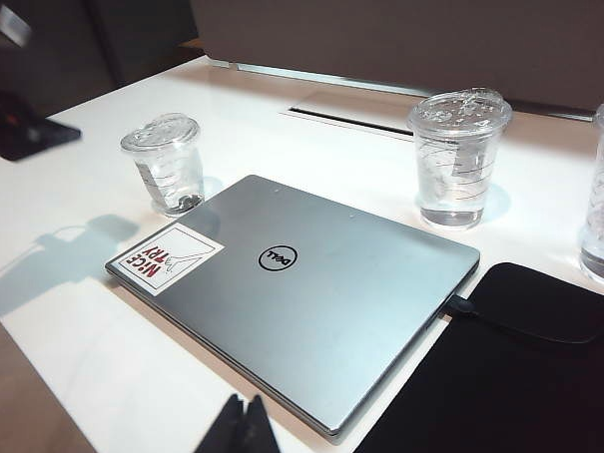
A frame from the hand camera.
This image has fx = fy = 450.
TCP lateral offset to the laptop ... 1.8 cm right
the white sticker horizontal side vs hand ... left
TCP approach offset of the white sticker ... 35.3 cm
